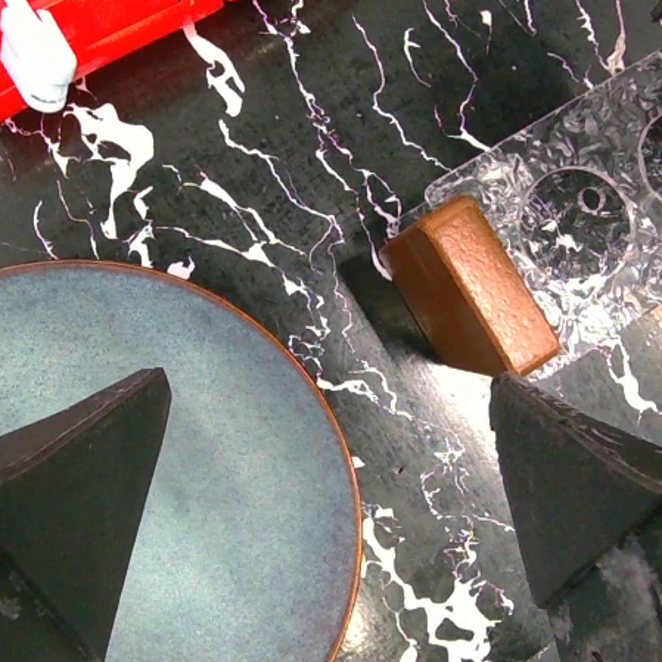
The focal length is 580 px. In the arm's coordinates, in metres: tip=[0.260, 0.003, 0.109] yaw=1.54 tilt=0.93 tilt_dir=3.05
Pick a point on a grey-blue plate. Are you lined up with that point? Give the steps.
Grey-blue plate: pixel (248, 552)
Spot straight below the gripper: (311, 375)
Offset right in the image ≈ -0.024 m
Offset up in the image ≈ -0.074 m
Image right, in the arm's axes = (cos(yaw), sin(yaw)) = (cos(1.54), sin(1.54)) = (0.031, 1.000)
Image up, in the arm's axes = (-sin(yaw), cos(yaw)) = (-1.000, 0.031)
Move = offset right × image right + offset up × image up = -0.024 × (0.031, 1.000) + (-0.074) × (-1.000, 0.031) = (0.073, -0.026) m
Target = tip + move = (0.260, 0.003) + (0.073, -0.026) = (0.333, -0.023) m
Length of the move = √(0.073² + (-0.026)²) = 0.077 m
Lined up (within 0.02 m)? 0.077 ≥ 0.02, so no
